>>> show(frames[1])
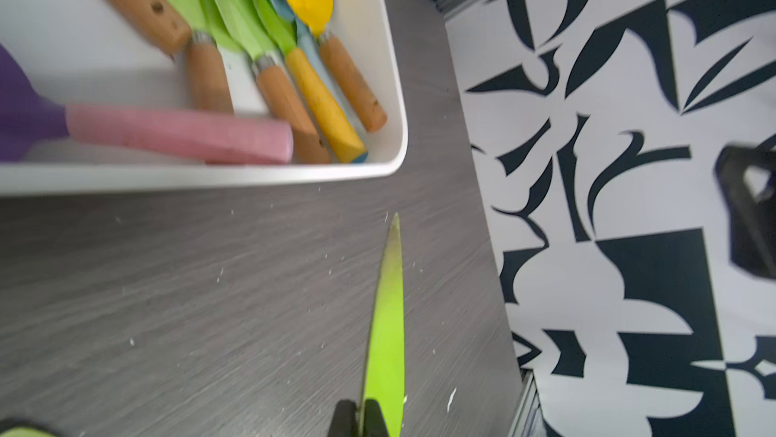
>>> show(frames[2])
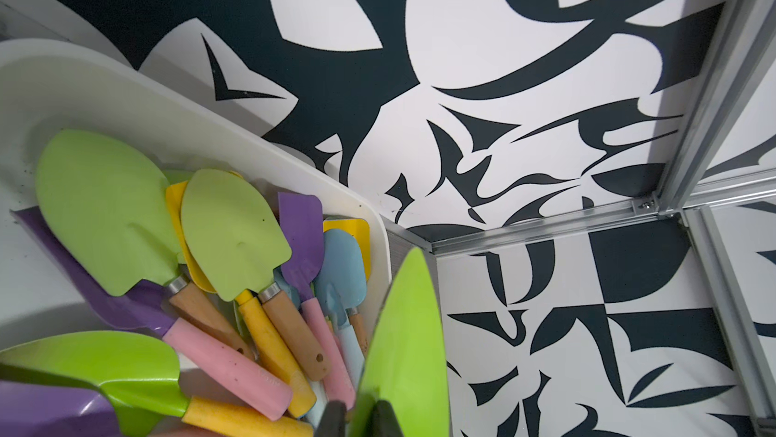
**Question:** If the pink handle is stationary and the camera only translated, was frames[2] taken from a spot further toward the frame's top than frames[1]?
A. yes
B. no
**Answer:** A.

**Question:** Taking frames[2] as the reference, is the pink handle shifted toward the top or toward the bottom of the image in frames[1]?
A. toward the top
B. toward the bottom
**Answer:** A.

